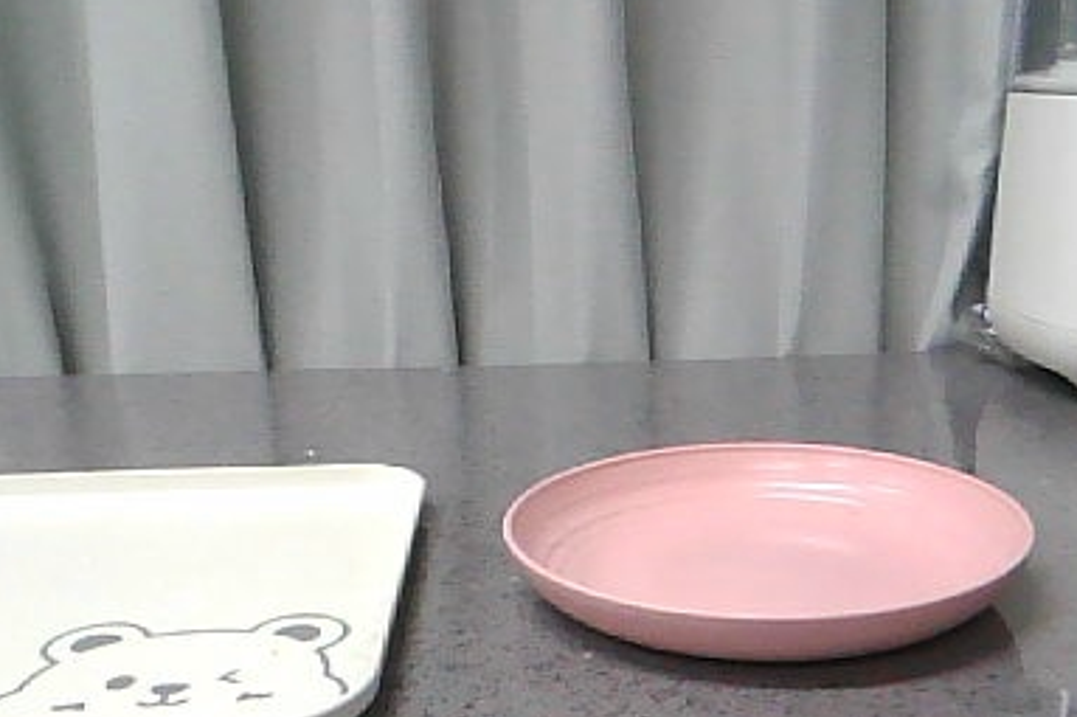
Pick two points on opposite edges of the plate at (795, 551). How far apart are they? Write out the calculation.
Physical size: about 18.9 cm
Edge pixels: (513, 551), (1027, 551)
Apparent size = 1027 - 513 = 514 px
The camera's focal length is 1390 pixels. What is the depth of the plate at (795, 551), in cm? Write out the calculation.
Depth = focal length * physical size / apparent size = 1390 * 18.9 / 514 = 51.1 cm
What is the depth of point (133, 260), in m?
0.894
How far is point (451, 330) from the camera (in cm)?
92.4
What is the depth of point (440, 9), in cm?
85.6
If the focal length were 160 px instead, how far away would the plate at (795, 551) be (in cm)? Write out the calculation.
Depth = focal length * physical size / apparent size = 160 * 18.9 / 514 = 5.9 cm
